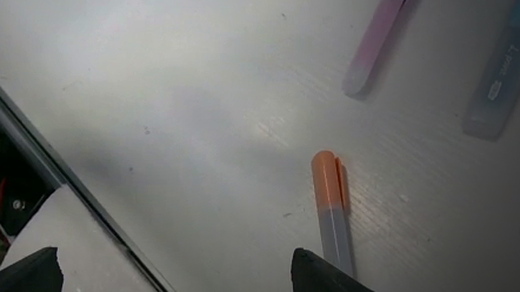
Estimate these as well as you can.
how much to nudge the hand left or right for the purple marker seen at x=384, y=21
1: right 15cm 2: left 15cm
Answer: 1
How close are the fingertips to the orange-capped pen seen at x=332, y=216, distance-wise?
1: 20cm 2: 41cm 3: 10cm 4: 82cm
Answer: 1
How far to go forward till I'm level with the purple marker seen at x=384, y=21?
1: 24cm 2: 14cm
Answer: 1
